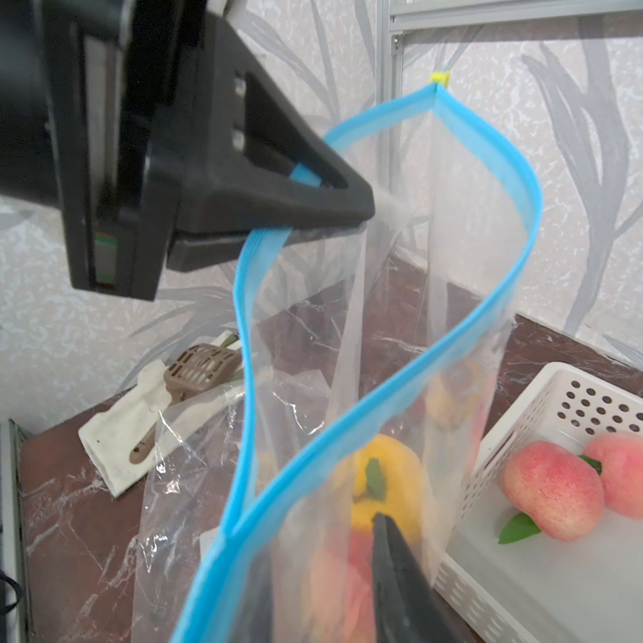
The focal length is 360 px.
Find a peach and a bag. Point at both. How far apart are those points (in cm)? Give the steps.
Peach: pixel (550, 483), depth ≈ 31.2 cm
Bag: pixel (261, 590), depth ≈ 7.2 cm
Gap across the image ≈ 22.5 cm
Depth gap = 31.2 − 7.2 = 24.0 cm
Straight-line distance = √(gap across the image² + depth gap²) = √(22.5² + 24.0²) = 32.9 cm
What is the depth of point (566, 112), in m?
0.48
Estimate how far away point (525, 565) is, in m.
0.32
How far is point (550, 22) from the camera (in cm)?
45.3
